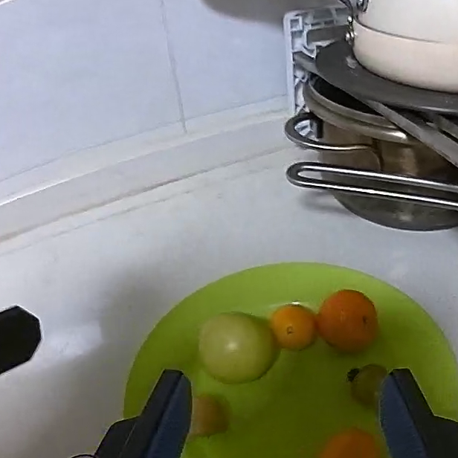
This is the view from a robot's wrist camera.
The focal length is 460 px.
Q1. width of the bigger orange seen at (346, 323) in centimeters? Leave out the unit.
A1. 4.0

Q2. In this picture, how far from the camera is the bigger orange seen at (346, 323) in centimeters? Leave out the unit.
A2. 29.7

